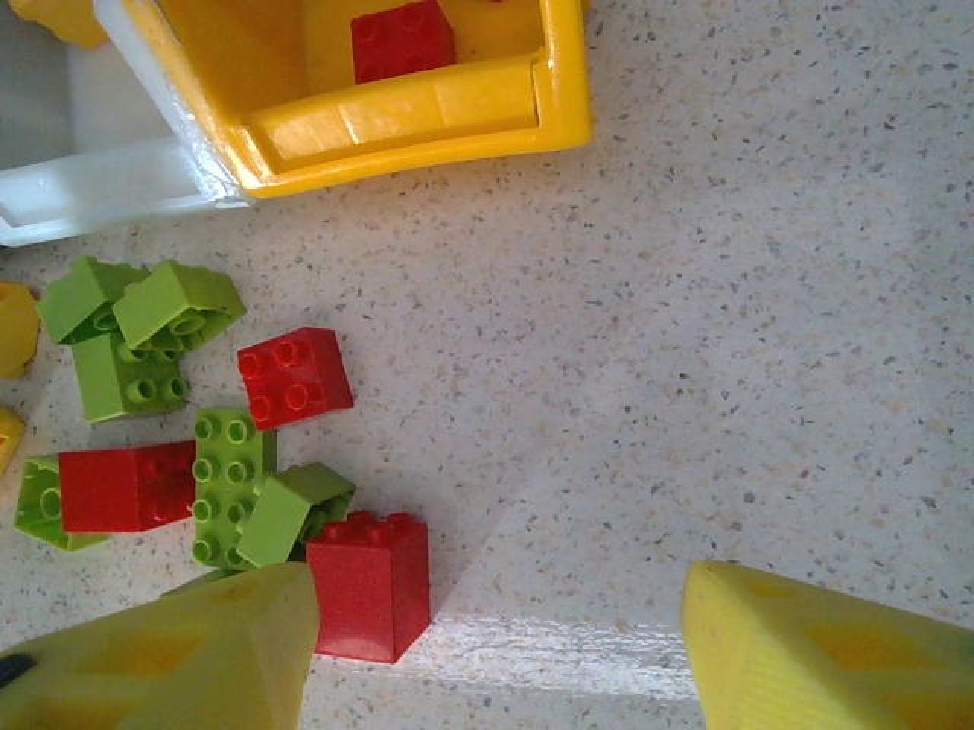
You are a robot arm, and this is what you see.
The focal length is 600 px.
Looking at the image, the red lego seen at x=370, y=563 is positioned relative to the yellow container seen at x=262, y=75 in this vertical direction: down.
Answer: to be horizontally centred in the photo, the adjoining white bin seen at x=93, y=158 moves right.
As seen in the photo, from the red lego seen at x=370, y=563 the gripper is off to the right.
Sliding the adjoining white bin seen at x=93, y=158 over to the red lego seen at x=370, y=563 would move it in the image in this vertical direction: down.
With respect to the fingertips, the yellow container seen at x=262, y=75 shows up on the left side of the frame.
